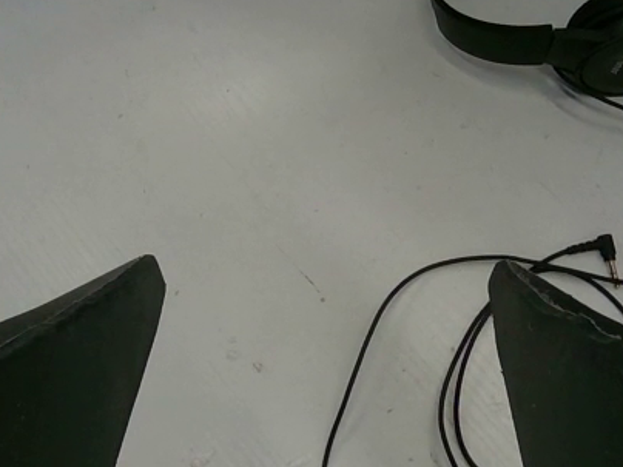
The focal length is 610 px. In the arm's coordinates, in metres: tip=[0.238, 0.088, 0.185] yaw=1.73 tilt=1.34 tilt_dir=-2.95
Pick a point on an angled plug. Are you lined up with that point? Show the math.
Angled plug: pixel (608, 247)
Where the gripper would land, going straight down: (372, 390)
Error right in the picture ≈ 0.124 m
Error up in the picture ≈ 0.070 m
Picture right, in the arm's axes = (cos(yaw), sin(yaw)) = (cos(1.73), sin(1.73)) = (-0.159, 0.987)
Picture up, in the arm's axes = (-sin(yaw), cos(yaw)) = (-0.987, -0.159)
Move = error right * picture right + error up * picture up = 0.124 * (-0.159, 0.987) + 0.070 * (-0.987, -0.159) = (-0.089, 0.111) m
Target = tip + move = (0.238, 0.088) + (-0.089, 0.111) = (0.149, 0.199) m
Length of the move = sqrt((-0.089)^2 + 0.111^2) = 0.142 m
Lined up (within 0.02 m)? 0.142 >= 0.02, so no
